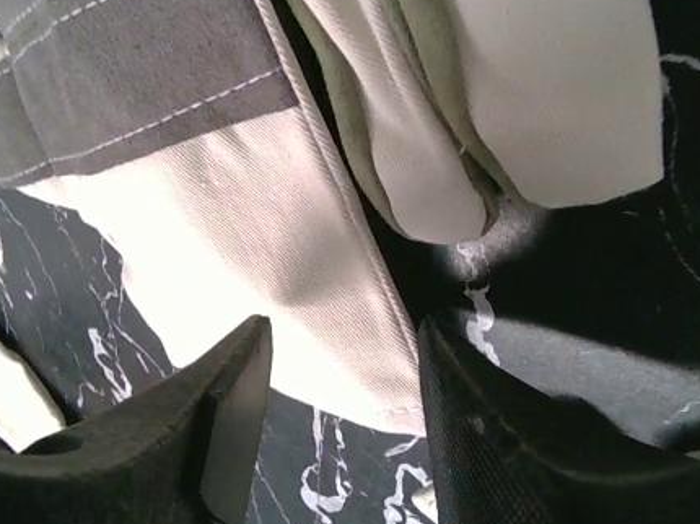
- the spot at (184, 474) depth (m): 0.068
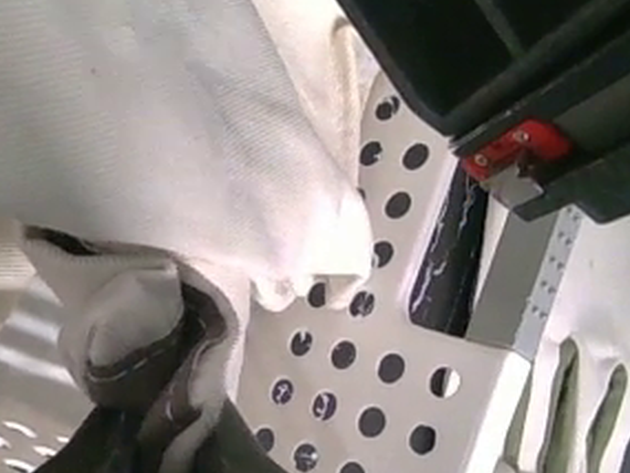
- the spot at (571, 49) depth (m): 0.126
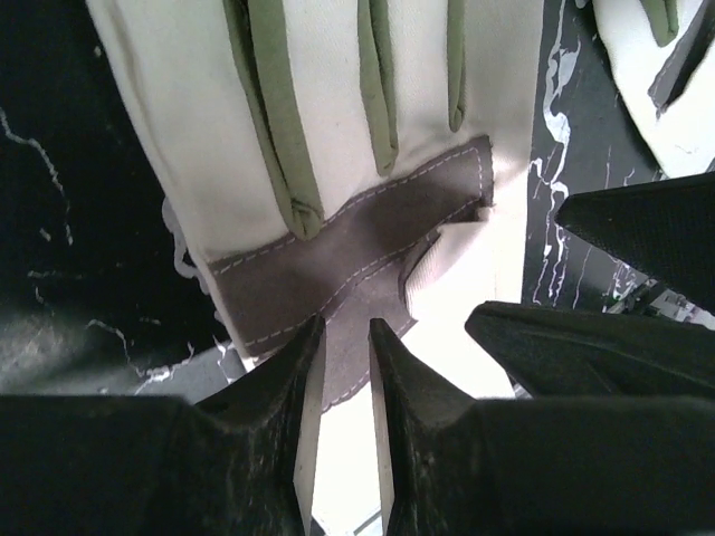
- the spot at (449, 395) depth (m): 0.081
